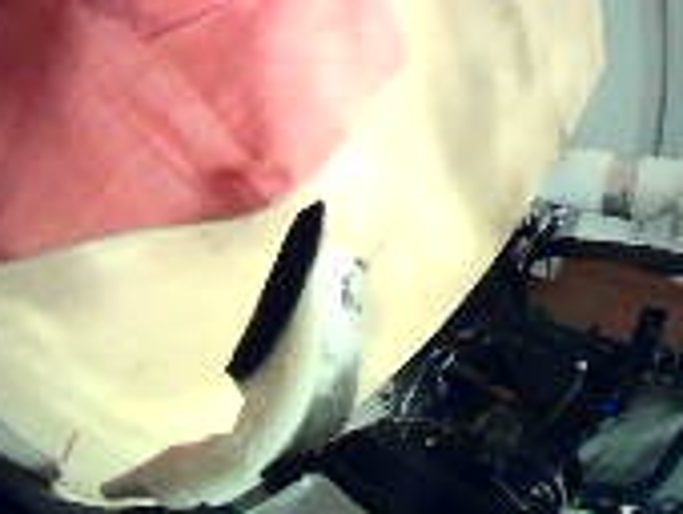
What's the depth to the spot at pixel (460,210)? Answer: It's about 256 millimetres away.
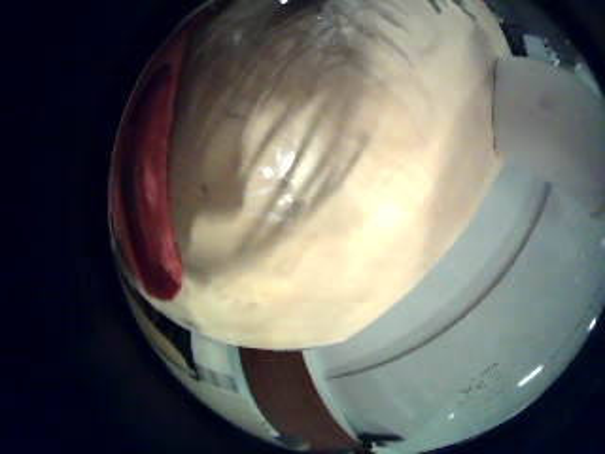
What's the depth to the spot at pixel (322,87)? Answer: It's about 51 millimetres away.
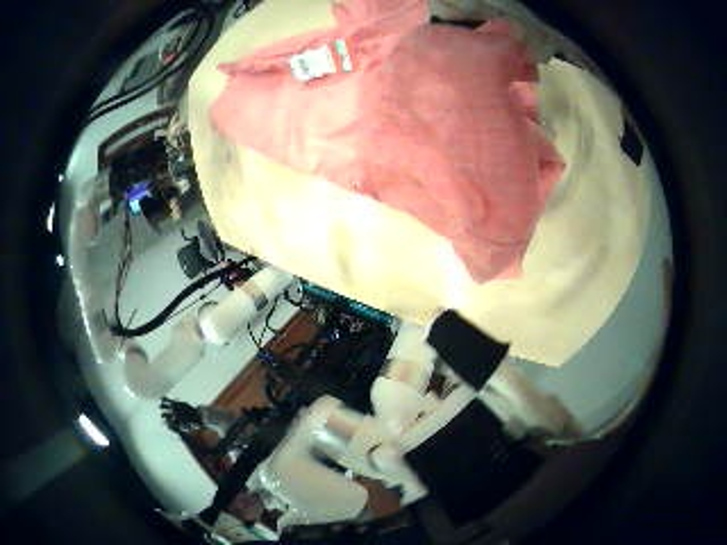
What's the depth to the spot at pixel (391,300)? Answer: It's about 327 millimetres away.
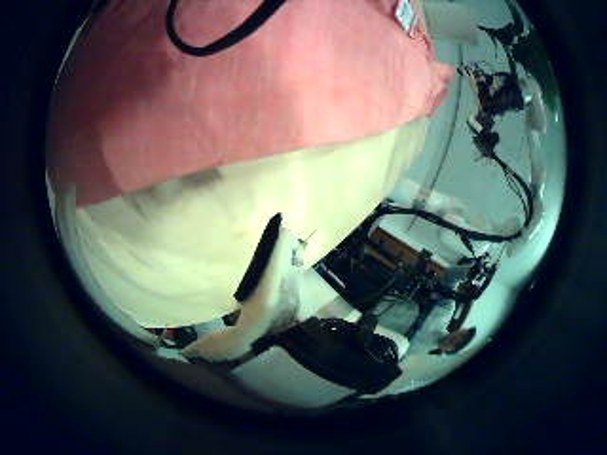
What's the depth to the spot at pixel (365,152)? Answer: It's about 193 millimetres away.
